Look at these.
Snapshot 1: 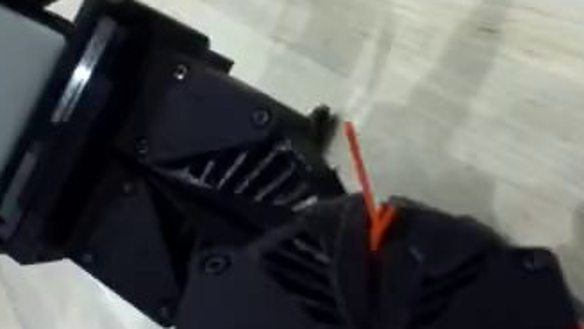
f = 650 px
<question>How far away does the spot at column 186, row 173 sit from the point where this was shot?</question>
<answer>That's 23.6 cm.</answer>
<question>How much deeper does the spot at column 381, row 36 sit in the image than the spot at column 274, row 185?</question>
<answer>by 14.6 cm</answer>
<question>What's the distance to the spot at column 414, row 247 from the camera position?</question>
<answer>15.4 cm.</answer>
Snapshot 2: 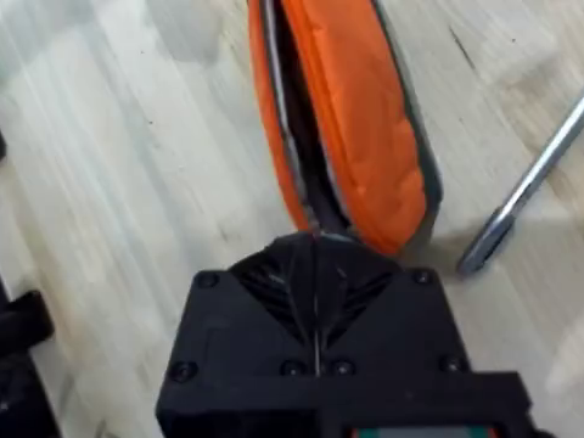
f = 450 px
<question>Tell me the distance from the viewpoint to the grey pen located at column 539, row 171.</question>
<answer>Close to 25.1 cm.</answer>
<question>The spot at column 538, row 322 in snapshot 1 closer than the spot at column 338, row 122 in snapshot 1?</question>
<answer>yep</answer>
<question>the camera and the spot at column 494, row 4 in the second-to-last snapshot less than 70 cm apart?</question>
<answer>yep</answer>
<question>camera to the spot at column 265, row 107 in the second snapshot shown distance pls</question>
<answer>22.7 cm from the camera.</answer>
